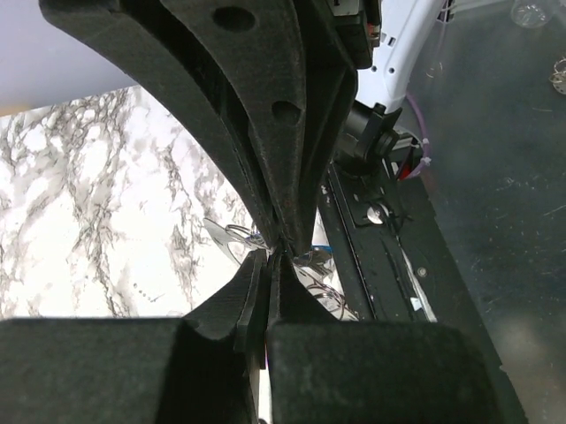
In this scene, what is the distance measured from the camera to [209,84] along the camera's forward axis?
95mm

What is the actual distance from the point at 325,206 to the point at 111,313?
0.328 metres

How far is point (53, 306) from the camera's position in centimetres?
47.1

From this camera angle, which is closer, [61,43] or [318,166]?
[318,166]

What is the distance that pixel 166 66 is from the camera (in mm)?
83

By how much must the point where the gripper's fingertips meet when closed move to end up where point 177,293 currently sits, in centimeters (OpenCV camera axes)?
(-14.0, 8.6, 31.8)

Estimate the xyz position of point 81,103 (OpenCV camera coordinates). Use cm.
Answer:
(-36.8, -20.3, 61.8)

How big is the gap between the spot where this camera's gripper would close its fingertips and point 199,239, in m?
0.367

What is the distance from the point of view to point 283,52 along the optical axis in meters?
0.073

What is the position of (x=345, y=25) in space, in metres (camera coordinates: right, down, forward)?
(0.017, -0.056, 0.101)

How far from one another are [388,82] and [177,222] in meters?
0.340

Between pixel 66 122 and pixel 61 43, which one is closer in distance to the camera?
pixel 61 43

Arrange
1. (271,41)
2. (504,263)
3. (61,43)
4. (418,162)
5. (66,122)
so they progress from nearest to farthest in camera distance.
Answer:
(271,41), (504,263), (418,162), (61,43), (66,122)

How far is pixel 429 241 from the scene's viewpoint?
472 mm

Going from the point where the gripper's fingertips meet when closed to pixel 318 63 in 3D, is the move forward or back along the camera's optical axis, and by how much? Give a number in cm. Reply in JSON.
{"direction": "back", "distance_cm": 3.1}

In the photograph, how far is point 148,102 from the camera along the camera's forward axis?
23.91 inches

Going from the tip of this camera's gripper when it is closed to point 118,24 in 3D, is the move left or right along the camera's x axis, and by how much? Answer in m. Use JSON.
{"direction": "left", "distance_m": 0.028}

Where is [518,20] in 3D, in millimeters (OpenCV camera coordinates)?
(420, -353, 619)

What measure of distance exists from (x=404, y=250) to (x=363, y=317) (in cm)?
10.7

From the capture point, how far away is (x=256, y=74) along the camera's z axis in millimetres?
81

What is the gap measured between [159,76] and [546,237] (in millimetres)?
541

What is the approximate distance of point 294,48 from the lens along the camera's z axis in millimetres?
72

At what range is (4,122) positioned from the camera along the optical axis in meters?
0.613

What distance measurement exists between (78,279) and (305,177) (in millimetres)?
471

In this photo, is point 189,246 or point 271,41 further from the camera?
point 189,246

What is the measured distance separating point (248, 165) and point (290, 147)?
21 mm

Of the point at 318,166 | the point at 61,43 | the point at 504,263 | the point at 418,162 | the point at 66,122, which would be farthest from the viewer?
the point at 66,122
